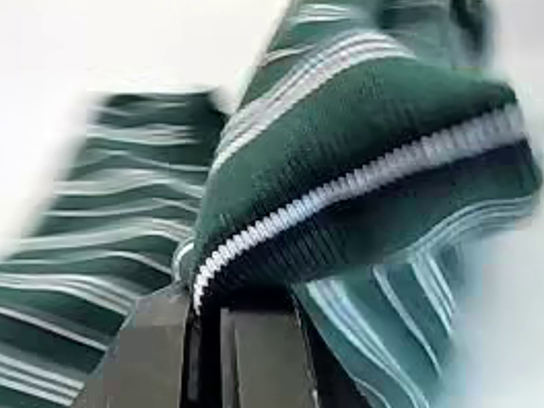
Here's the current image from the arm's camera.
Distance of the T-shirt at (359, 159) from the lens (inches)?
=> 3.3 in.
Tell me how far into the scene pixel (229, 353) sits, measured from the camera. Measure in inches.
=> 2.8 in.
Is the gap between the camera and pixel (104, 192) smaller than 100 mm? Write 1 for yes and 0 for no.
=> 0
